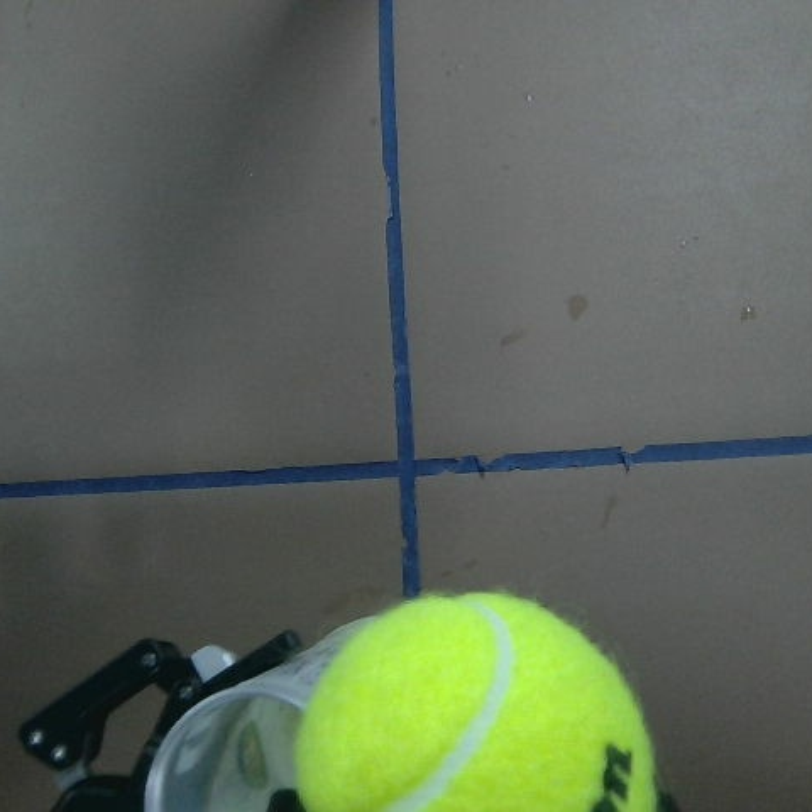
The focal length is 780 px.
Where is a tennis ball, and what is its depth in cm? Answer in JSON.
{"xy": [466, 702], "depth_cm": 15.4}
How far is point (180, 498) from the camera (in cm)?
49.4
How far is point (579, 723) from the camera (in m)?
0.153
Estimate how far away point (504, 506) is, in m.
0.452
